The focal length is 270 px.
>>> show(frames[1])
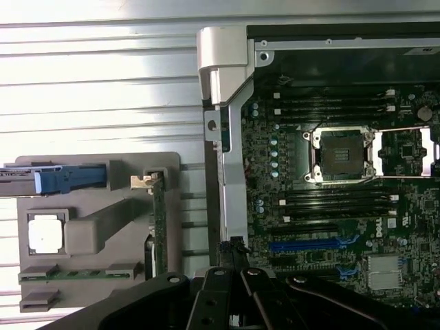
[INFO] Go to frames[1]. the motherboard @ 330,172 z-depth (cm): 35.5
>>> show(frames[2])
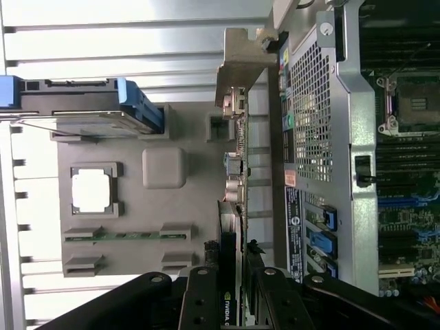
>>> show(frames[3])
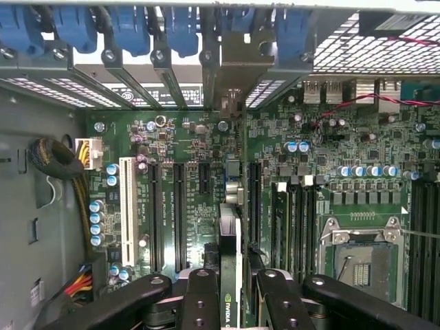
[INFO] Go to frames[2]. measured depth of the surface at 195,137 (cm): 32.8
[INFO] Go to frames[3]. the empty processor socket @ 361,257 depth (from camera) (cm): 23.3
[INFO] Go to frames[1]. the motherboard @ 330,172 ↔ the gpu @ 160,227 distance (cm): 22.7
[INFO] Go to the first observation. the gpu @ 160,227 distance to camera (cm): 30.7
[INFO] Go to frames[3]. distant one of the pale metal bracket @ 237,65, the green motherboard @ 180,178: green motherboard
